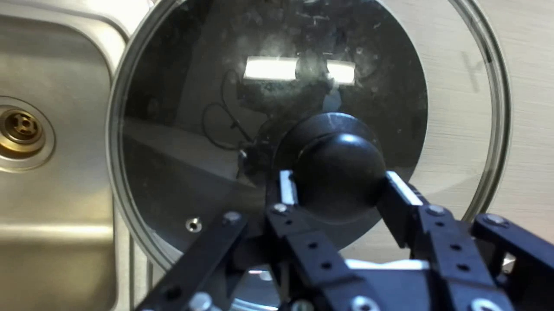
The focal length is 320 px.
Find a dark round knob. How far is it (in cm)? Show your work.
Location: (339, 166)
Endpoints: (339, 133), (339, 223)
Span in the image = 223 - 133 = 90 px
True span ≈ 4.3 cm
Distance = focal length × true span / span in the image = 320 × 4.3 / 90 = 15.3 cm
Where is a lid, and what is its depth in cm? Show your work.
Location: (237, 66)
Endpoints: (107, 143), (506, 79)
Span in the image = √((506 - 107)² + (143 - 79)²) = 404 px
True span ≈ 25.5 cm
Distance = focal length × true span / span in the image = 320 × 25.5 / 404 = 20.2 cm
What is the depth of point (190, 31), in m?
0.18
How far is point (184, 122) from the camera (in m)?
0.20
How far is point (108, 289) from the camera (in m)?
0.46
